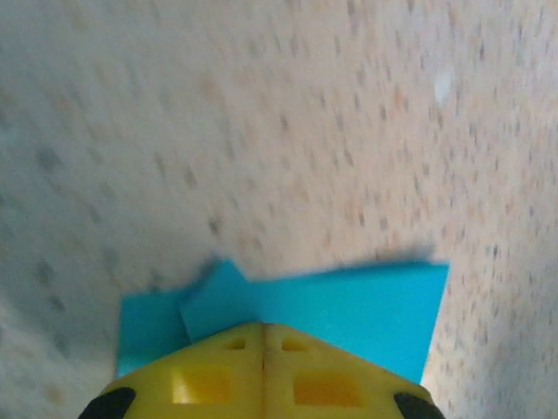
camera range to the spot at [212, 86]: 75 mm
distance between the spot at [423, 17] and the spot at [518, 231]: 99 mm
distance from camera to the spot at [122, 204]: 70 mm
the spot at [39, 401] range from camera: 70 mm
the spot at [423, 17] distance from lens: 103 mm
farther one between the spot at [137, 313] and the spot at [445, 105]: the spot at [445, 105]
